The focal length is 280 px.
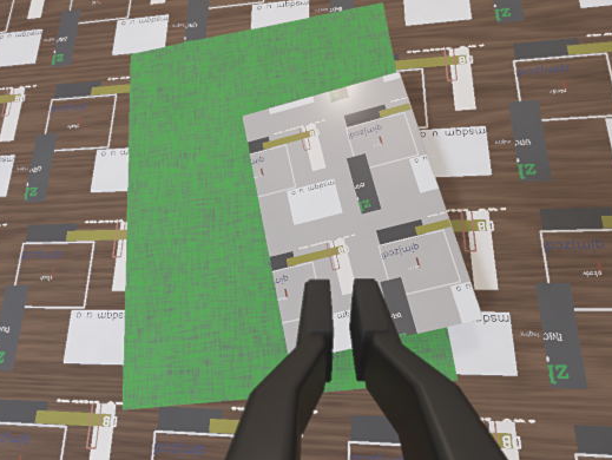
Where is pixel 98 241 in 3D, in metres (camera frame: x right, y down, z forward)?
(-0.231, 0.012, 0.332)

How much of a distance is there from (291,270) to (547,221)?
0.814ft

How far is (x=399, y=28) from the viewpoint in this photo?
0.313 metres

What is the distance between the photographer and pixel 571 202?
0.821ft

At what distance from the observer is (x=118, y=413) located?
0.293 metres

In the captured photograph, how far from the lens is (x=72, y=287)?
327mm

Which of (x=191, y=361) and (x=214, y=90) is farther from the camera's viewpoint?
(x=214, y=90)

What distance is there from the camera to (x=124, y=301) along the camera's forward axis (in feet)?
1.027

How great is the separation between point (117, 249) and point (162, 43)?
0.266 meters

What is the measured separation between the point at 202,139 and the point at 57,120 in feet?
0.659

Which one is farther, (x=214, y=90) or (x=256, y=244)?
(x=214, y=90)

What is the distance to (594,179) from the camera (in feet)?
0.820

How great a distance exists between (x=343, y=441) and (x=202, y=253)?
0.226 metres

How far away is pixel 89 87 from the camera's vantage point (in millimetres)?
374

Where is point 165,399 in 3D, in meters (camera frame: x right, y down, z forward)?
(-0.135, 0.166, 0.286)

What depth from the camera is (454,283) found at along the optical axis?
0.766ft

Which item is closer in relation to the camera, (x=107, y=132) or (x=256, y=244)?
(x=256, y=244)
